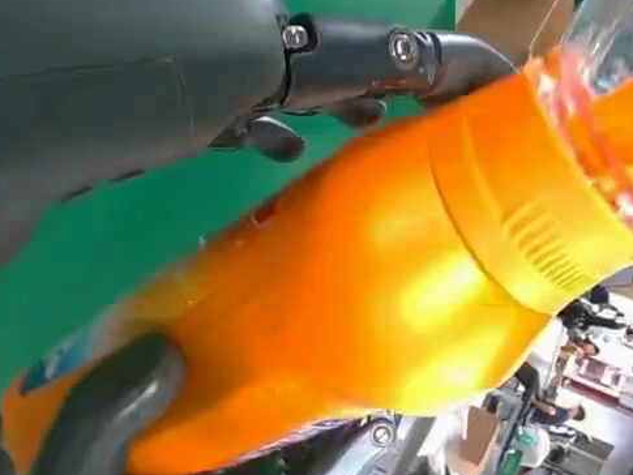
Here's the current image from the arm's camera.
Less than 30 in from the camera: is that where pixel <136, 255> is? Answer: Yep
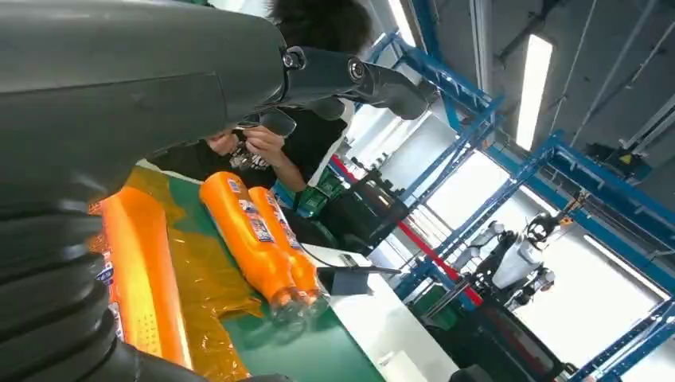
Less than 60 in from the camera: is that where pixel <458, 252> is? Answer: Nope
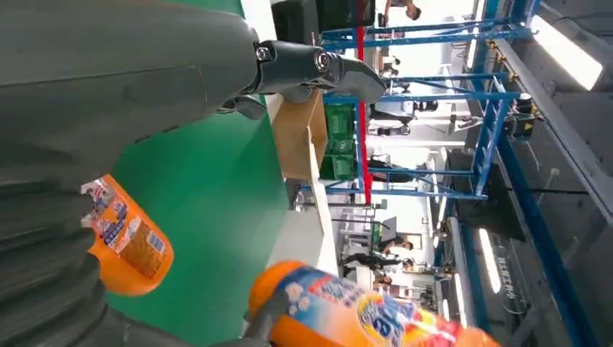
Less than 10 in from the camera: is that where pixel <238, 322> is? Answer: Nope
